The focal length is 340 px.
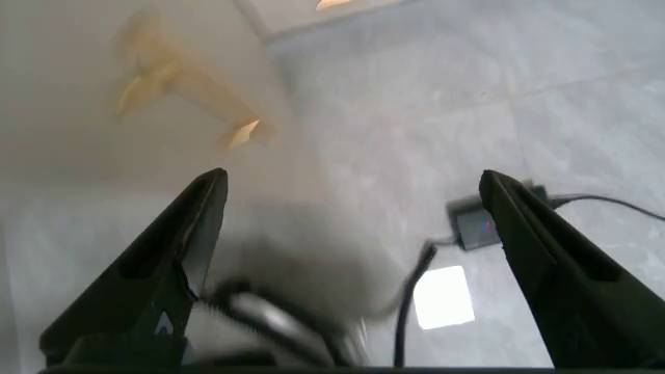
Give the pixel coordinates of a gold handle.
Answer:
[178,77]

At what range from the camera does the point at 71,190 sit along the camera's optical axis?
86.4cm

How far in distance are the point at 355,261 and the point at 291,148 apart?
295 mm

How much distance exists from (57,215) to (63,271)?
0.144m

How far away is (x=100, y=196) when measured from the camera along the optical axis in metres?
0.852

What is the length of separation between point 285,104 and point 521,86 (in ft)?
1.673

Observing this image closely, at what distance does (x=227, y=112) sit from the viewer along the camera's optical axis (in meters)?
0.805

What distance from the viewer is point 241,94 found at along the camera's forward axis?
80.1 centimetres

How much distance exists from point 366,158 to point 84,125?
718 mm

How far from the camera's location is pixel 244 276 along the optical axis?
2.646ft

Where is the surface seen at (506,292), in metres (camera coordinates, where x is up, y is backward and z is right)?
(-0.224, -0.705, 0.365)

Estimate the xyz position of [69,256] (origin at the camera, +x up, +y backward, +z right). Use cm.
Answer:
(-18.1, -86.1, -66.4)

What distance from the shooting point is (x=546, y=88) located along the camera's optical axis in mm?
713

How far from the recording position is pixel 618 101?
2.304ft

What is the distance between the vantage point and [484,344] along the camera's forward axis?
2.355 feet
